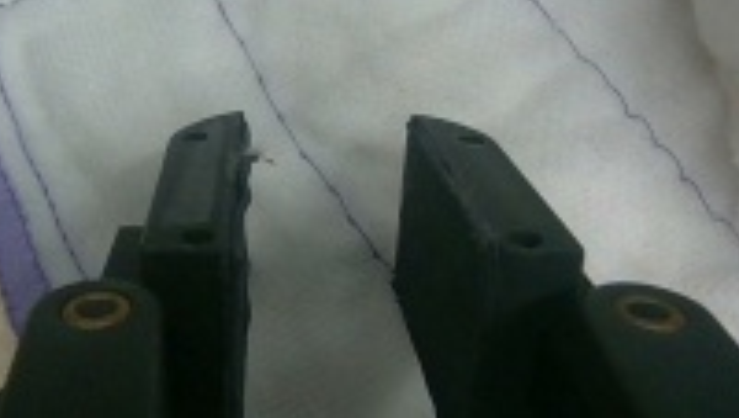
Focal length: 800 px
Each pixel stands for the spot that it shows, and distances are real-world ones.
the point at <448, 205>–the point at <618, 349> distance: 23mm
depth reading for the point at <618, 349>: 67mm
further back: the point at <670, 268> or the point at <83, 393>: The point at <670, 268>
the point at <559, 153> distance from viewpoint: 124mm
the point at <411, 368> distance from lens: 109mm
